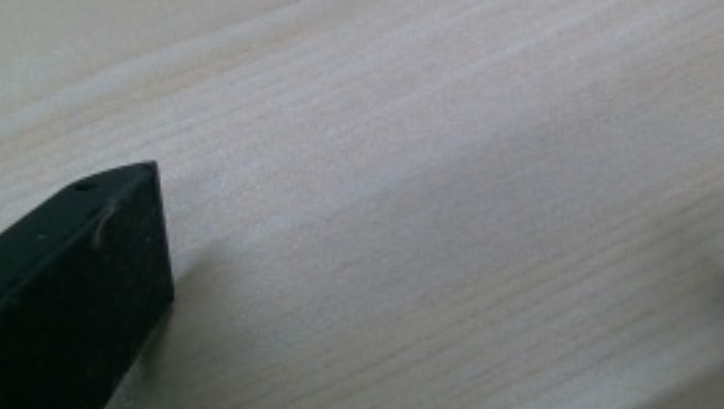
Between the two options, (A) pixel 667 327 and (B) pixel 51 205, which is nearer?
(B) pixel 51 205

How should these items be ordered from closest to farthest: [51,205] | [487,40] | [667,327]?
[51,205], [667,327], [487,40]

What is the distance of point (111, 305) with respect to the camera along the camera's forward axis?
77mm

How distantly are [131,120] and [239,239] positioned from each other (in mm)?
34

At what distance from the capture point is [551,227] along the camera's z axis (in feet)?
0.349

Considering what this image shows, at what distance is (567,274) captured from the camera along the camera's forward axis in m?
0.103

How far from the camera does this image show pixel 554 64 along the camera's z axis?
11.8cm

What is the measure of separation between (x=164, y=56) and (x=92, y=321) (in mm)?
69

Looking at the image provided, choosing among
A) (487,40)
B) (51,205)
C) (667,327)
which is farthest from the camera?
(487,40)

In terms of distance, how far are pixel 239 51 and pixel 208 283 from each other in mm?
48

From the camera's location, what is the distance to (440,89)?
0.118 meters

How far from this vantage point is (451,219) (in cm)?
10.8

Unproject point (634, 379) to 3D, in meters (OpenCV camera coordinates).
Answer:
(0.044, 0.029, 0.097)

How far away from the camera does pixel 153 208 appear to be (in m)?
0.085

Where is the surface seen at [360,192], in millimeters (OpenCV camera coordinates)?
(0, -2, 111)

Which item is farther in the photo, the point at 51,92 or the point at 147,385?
the point at 51,92

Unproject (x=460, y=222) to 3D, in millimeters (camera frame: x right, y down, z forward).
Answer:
(18, 3, 108)

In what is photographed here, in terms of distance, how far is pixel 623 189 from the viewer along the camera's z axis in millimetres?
108

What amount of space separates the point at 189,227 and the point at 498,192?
57mm

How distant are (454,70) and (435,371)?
0.058 meters

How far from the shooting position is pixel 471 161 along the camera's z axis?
11.2cm

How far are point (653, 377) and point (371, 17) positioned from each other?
0.283ft

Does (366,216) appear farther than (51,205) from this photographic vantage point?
Yes
